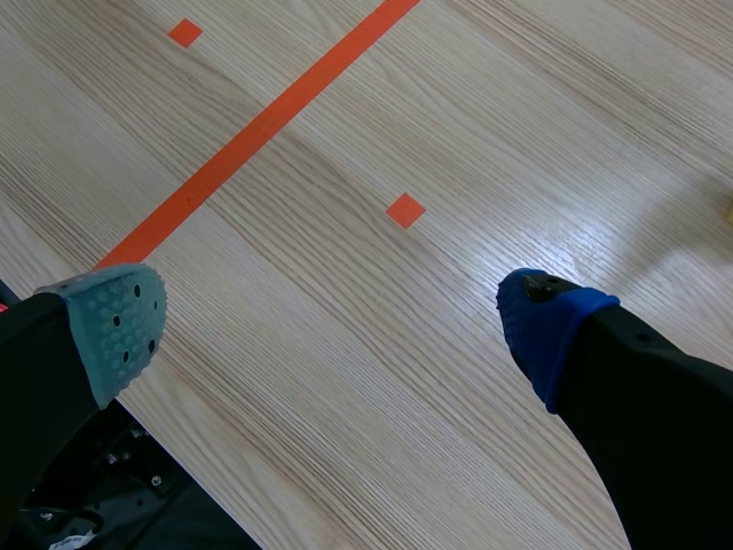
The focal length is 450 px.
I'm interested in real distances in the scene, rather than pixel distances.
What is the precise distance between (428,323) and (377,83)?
0.18 m

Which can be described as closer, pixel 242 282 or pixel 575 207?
pixel 242 282

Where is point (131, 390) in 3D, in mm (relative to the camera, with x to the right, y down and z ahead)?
(-148, 72, 270)

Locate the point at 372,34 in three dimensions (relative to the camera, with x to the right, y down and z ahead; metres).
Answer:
(-0.001, -0.184, 0.344)

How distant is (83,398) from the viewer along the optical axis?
8.9 cm

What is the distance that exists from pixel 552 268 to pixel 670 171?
0.12m

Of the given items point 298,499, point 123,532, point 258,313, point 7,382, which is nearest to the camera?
point 7,382

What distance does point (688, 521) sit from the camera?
6.5 cm

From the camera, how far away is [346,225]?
303 millimetres

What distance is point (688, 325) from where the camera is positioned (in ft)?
0.96

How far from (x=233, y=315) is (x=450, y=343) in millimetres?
139

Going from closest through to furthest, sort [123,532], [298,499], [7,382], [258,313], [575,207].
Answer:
[7,382] → [298,499] → [258,313] → [575,207] → [123,532]

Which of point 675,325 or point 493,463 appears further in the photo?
point 675,325

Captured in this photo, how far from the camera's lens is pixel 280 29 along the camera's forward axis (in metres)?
0.34

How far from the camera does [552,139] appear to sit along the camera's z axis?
12.84 inches

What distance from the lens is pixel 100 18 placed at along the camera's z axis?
34.0cm

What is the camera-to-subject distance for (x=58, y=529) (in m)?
0.44

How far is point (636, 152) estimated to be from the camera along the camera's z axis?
1.067 feet

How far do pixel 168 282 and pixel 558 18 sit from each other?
35.6cm

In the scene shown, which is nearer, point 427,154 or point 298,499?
point 298,499

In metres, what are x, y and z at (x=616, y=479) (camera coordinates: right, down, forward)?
(0.044, 0.038, 0.081)

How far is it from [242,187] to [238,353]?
4.45 inches

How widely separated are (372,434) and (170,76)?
29.2cm
